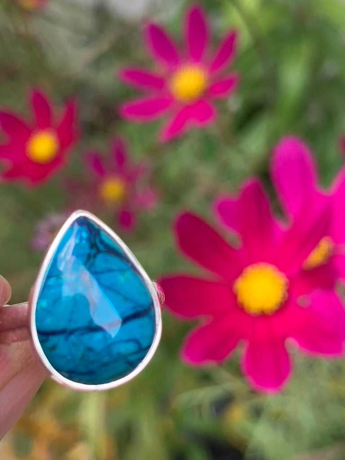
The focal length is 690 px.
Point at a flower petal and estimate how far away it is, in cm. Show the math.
Position in the image: (251, 220)
Edges: (243, 186), (263, 260)
Span in pixels = √((263 - 243)² + (260 - 186)²) = 77 px
Real span ≈ 2.6 cm
Depth = focal length · real span / span in pixels = 690 · 2.6 / 77 = 23.3 cm
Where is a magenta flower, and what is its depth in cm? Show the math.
Position in the image: (181, 77)
Edges: (149, 121), (230, 31)
Span in pixels = √((230 - 149)² + (121 - 31)²) = 121 px
Real span ≈ 5.6 cm
Depth = focal length · real span / span in pixels = 690 · 5.6 / 121 = 31.9 cm
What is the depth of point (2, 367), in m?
0.205
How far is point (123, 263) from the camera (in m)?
0.192
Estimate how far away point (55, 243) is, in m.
0.186
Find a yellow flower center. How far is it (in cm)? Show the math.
Position in the image: (261, 289)
Edges: (236, 298), (287, 280)
Span in pixels = √((287 - 236)² + (298 - 280)²) = 54 px
Real span ≈ 1.8 cm
Depth = focal length · real span / span in pixels = 690 · 1.8 / 54 = 23.0 cm
